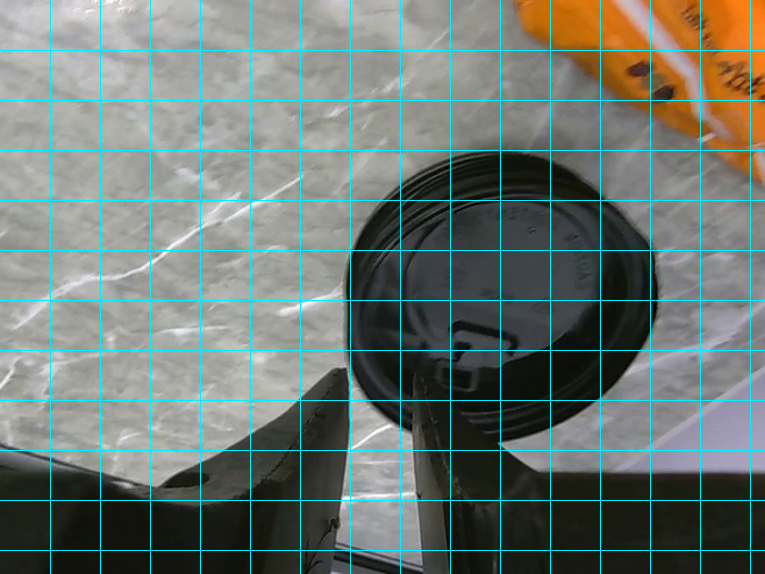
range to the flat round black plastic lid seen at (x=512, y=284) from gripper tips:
2 inches
